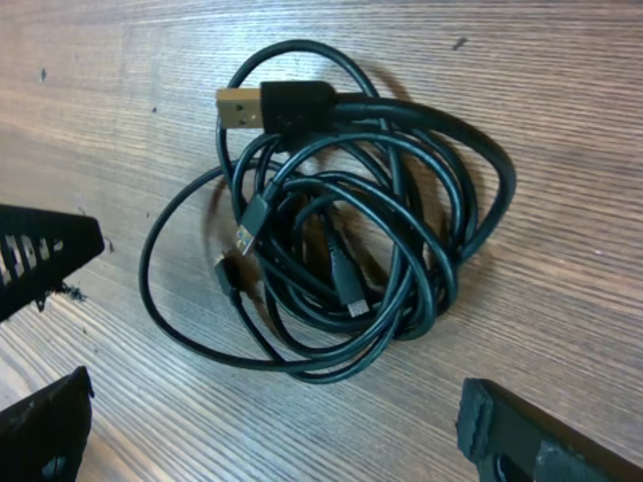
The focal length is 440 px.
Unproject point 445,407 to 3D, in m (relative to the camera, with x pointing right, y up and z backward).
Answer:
(0.059, -0.081, -0.216)

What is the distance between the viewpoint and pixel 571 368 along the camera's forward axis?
19.0cm

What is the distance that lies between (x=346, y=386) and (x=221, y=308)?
0.095 meters

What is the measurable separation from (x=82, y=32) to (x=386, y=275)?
31.2 cm

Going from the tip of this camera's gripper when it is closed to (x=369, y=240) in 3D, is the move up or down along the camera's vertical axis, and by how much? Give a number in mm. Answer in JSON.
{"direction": "up", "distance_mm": 35}

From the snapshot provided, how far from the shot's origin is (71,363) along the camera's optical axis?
371mm

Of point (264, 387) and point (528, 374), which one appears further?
point (264, 387)

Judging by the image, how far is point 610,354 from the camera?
0.603ft

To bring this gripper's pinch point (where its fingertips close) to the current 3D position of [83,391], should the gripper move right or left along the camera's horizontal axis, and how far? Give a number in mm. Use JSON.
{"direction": "left", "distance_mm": 42}

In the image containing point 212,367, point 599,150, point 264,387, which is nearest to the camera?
point 599,150

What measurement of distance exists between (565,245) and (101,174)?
0.317 meters

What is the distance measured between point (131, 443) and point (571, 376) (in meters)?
0.314

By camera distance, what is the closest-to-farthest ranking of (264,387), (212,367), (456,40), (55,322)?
1. (456,40)
2. (264,387)
3. (212,367)
4. (55,322)

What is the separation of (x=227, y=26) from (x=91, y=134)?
0.506 ft

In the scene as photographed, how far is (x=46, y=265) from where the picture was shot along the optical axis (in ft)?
0.502

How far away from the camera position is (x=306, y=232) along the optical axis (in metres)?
0.243

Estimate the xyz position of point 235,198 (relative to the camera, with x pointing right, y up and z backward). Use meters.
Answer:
(-0.045, 0.022, -0.220)

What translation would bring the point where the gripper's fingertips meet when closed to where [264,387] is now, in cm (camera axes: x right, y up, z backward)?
(-2.7, -5.6, -17.3)

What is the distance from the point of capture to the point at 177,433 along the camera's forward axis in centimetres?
30.9

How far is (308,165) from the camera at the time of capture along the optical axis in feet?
0.799

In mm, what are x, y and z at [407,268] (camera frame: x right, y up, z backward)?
(38, -12, -197)

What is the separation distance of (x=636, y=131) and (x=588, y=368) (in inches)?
3.75

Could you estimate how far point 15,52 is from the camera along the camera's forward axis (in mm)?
384

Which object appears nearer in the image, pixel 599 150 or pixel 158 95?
pixel 599 150

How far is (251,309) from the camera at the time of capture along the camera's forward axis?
0.882ft

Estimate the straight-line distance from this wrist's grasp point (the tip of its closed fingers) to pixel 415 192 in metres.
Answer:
0.137

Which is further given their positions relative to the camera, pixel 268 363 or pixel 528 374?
pixel 268 363
